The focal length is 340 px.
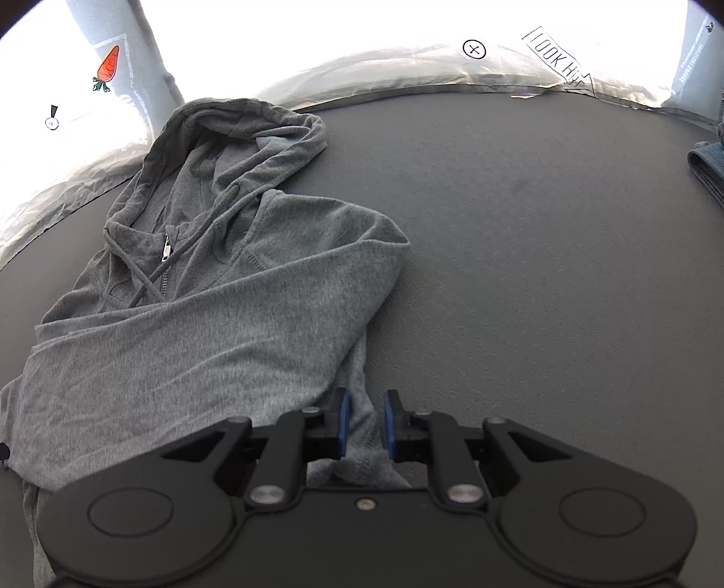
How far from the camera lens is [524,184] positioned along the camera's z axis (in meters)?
0.242

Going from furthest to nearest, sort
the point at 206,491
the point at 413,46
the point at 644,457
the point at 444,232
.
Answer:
1. the point at 413,46
2. the point at 444,232
3. the point at 644,457
4. the point at 206,491

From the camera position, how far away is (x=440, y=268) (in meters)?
0.211

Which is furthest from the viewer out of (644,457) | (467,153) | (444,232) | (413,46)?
(413,46)

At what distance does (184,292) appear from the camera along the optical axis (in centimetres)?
21.7

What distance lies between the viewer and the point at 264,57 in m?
0.287

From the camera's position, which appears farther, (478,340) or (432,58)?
(432,58)

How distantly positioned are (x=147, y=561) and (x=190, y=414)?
0.484 ft

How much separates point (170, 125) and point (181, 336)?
25.7cm

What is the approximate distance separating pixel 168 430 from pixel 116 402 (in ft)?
0.188

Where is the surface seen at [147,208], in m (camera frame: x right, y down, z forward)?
(-0.248, -0.118, 0.305)

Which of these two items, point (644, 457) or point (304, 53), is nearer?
point (644, 457)

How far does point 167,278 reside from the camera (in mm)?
229

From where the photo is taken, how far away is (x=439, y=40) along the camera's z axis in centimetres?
30.1

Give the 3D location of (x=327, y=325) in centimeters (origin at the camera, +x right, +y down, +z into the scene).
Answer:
(-2.2, 0.6, 17.7)

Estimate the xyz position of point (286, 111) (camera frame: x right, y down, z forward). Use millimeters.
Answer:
(-91, -221, 312)

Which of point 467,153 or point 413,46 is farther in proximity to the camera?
point 413,46

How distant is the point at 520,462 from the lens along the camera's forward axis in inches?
2.50

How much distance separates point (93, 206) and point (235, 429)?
502 millimetres

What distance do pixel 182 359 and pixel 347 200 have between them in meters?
0.169

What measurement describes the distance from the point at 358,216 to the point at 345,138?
146mm

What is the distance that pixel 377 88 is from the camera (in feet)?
1.084

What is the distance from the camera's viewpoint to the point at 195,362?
7.11 inches
